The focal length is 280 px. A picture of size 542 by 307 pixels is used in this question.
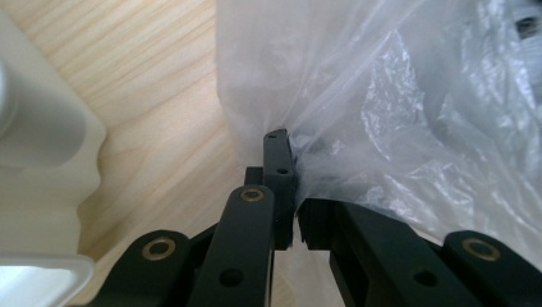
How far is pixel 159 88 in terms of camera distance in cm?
12.6

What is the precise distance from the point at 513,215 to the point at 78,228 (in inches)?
6.80

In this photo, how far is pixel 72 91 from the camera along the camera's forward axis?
119mm

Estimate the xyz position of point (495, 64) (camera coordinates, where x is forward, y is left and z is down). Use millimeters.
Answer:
(123, -100, -40)

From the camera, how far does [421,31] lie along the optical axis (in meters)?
0.126

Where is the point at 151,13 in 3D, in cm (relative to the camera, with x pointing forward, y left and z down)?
(13.2, 5.7, -6.7)

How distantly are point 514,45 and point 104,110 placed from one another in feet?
0.608

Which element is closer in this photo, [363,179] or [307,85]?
[363,179]

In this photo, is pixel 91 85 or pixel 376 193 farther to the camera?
pixel 91 85

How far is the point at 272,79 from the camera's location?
0.387 ft

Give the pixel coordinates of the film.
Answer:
(301,164)

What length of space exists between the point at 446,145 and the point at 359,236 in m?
0.074

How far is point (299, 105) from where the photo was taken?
11.3 centimetres

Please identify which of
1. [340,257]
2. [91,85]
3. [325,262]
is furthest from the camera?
[91,85]

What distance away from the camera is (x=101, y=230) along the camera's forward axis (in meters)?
0.115

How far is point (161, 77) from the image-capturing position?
0.418ft

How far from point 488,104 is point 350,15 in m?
0.071

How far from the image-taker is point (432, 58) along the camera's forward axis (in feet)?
0.404
